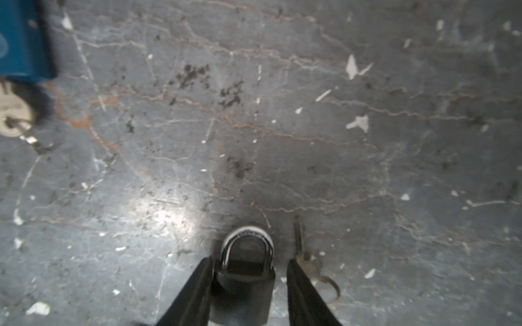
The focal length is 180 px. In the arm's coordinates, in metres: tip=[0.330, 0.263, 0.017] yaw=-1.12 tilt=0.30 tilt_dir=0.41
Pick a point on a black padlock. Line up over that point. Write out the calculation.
Black padlock: at (243, 281)
Where the gripper would land: (247, 267)
Gap right in the picture: about -0.003 m
Gap up in the picture: about 0.001 m
Picture right, in the arm's axes = (cos(yaw), sin(yaw)) = (cos(-1.12), sin(-1.12)) = (0.436, -0.900)
Picture up, in the arm's axes = (-sin(yaw), cos(yaw)) = (0.900, 0.436)
Move = gap right * picture right + gap up * picture up = -0.003 * (0.436, -0.900) + 0.001 * (0.900, 0.436) = (0.000, 0.003) m
Goal = tip + move = (0.330, 0.263) + (0.000, 0.003) = (0.330, 0.266) m
Distance to move = sqrt(0.000^2 + 0.003^2) = 0.003 m
Lined up to begin with (within 0.02 m)? 0.003 < 0.02, so yes
